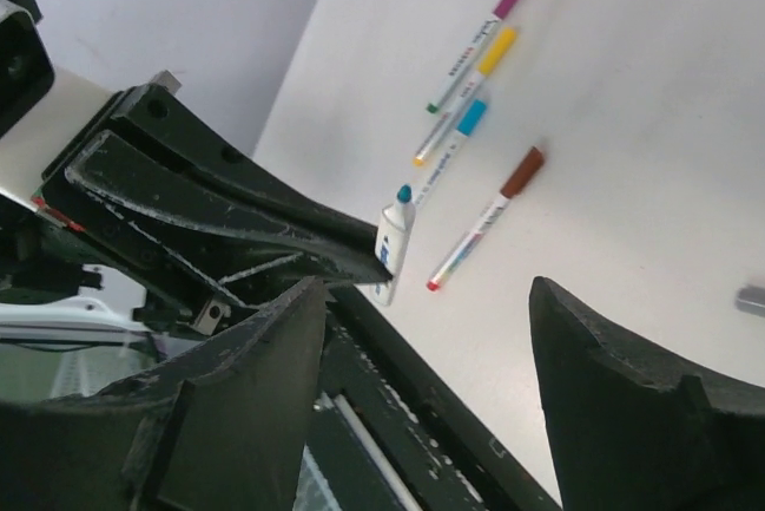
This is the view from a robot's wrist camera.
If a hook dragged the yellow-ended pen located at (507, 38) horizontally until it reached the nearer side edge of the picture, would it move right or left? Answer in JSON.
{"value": "right"}

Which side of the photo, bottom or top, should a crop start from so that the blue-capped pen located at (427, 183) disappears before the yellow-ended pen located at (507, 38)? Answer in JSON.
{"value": "bottom"}

